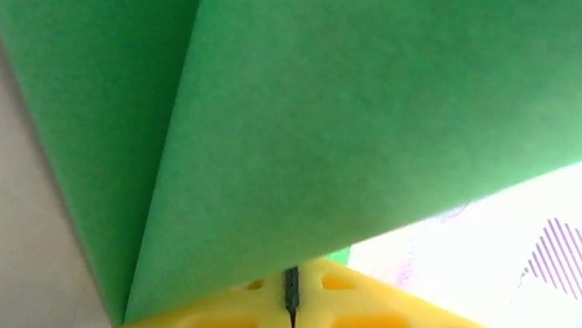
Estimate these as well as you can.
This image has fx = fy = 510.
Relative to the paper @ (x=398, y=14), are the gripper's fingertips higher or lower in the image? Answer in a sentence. In the image, the gripper's fingertips appear lower than the paper @ (x=398, y=14).
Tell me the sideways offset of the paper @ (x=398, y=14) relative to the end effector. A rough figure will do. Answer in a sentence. Relative to the jaws, the side-to-side position of the paper @ (x=398, y=14) is 1 centimetre right.
